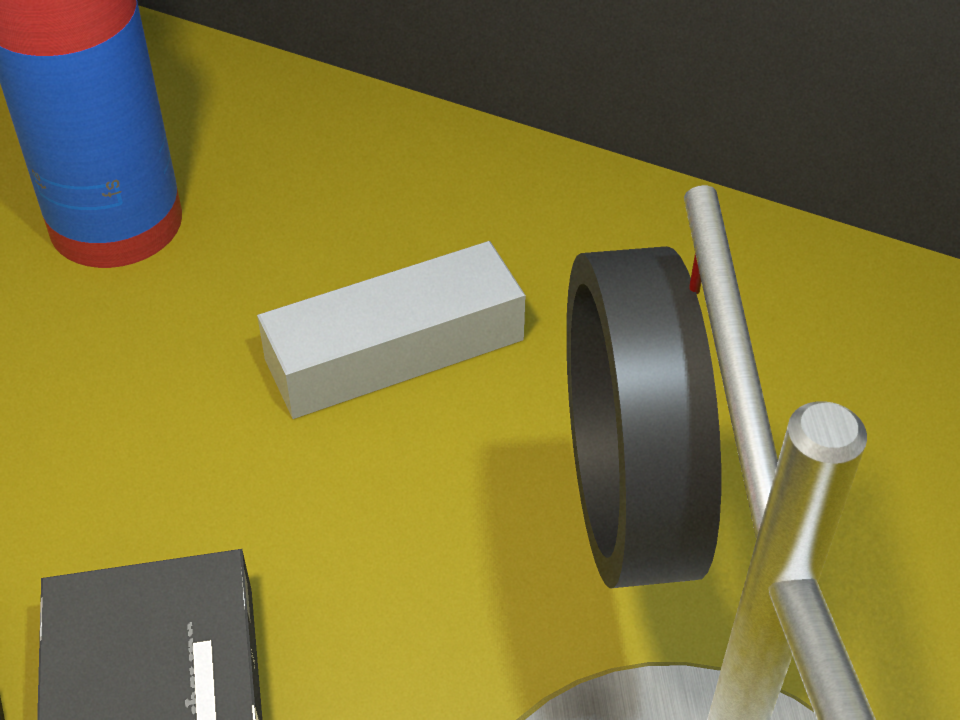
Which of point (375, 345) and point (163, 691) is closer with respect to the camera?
point (163, 691)

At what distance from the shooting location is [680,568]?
0.369 m

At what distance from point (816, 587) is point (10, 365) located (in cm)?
38.8

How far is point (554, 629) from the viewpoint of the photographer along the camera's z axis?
493 mm

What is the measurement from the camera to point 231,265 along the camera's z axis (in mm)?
608

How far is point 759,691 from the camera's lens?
0.320 meters

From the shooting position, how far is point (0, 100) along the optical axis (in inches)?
26.76

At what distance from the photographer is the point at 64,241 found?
601 millimetres

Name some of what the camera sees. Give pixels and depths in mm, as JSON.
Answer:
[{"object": "block", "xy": [392, 328], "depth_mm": 546}]

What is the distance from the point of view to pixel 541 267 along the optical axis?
60.8 centimetres

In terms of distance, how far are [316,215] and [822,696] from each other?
412mm

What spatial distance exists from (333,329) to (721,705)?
0.258m

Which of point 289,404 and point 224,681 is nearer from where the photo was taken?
point 224,681

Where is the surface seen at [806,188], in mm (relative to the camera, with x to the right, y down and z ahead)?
(144, -75, 622)

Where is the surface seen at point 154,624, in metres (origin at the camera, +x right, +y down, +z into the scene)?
(-0.106, 0.087, 0.462)

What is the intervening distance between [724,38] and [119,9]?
243 mm

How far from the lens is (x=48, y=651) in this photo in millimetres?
456

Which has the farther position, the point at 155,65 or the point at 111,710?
the point at 155,65
